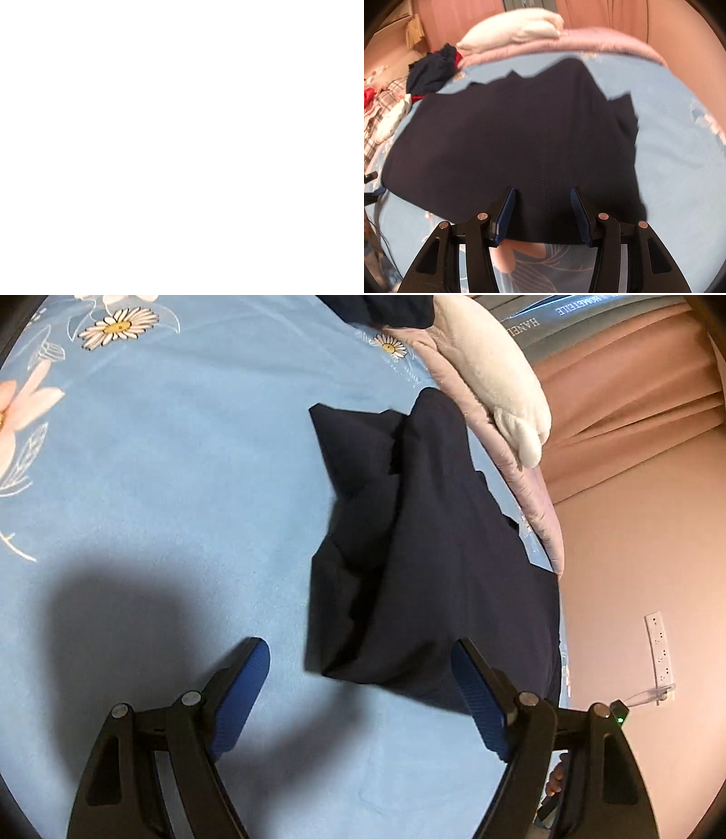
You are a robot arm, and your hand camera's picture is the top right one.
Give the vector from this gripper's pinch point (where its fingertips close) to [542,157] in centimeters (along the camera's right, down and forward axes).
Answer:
(-0.4, -3.3, 3.8)

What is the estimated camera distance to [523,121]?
0.654 feet

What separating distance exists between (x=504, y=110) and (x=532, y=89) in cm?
6.9

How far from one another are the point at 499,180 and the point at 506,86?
0.191 metres

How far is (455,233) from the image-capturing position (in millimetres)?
61

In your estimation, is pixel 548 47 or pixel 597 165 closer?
pixel 597 165

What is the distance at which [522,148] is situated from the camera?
0.175 m

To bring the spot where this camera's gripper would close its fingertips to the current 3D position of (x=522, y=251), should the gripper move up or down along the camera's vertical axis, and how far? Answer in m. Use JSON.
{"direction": "down", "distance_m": 0.052}

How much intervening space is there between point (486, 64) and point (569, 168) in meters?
0.619

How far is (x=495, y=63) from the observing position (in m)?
0.477

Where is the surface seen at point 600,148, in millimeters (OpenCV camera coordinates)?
(70, -7, 163)

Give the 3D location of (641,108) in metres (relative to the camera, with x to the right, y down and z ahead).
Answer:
(0.167, -0.079, 0.189)

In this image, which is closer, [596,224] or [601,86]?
[596,224]

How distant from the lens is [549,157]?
16.6 cm

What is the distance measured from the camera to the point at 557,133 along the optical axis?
0.598 ft

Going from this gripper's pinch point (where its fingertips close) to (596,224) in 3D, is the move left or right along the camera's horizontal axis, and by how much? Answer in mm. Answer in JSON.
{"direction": "right", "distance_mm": 31}

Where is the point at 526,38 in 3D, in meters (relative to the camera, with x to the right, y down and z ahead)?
(-0.076, -0.488, 0.432)

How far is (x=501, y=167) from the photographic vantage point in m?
0.165

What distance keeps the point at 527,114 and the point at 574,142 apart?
0.283ft

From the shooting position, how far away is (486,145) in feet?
0.599

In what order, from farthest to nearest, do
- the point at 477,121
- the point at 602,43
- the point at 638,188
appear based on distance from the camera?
the point at 602,43, the point at 477,121, the point at 638,188

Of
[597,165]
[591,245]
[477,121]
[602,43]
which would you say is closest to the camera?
[591,245]

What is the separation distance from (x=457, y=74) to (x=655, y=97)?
783 millimetres

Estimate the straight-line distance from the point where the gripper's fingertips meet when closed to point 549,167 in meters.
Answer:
0.038

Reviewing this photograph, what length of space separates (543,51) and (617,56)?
0.298 metres

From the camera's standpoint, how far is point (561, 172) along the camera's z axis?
15.4 cm
